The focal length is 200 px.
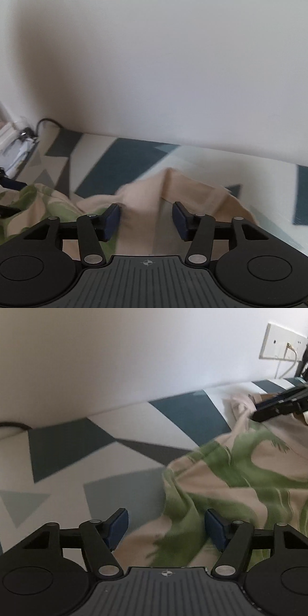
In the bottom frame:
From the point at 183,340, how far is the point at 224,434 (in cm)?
15.4

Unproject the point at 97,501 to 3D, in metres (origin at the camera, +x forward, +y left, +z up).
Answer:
(0.177, 0.053, -0.037)

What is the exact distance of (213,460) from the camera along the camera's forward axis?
0.192m

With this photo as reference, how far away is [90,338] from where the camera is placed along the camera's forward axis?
0.621 ft

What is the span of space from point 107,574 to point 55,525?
0.049 m

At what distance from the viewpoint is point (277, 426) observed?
0.251 metres

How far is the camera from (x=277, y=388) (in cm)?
38.9

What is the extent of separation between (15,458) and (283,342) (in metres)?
0.607

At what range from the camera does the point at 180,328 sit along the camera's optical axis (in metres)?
0.235

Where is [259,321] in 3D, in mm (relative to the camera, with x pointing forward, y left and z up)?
(283, -207, 288)

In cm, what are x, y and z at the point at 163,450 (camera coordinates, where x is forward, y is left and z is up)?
(22.2, -1.0, 1.3)

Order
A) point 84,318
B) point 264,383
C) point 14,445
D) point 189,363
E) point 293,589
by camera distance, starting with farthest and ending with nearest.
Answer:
point 264,383 → point 189,363 → point 14,445 → point 84,318 → point 293,589

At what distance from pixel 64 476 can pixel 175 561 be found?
139mm

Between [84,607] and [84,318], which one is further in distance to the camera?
[84,318]

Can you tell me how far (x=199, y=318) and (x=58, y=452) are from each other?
0.890 ft

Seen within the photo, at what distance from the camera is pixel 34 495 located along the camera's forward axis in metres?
0.177

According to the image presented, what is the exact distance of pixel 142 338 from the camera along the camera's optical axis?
0.222 m

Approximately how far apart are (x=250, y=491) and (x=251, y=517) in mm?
30

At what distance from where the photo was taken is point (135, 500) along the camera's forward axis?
0.588 ft

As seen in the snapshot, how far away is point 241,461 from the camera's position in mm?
198

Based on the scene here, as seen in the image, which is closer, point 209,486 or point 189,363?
point 209,486

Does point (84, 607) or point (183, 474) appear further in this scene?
point (183, 474)

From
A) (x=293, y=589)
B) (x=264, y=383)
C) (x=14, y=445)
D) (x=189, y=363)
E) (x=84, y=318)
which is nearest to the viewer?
(x=293, y=589)
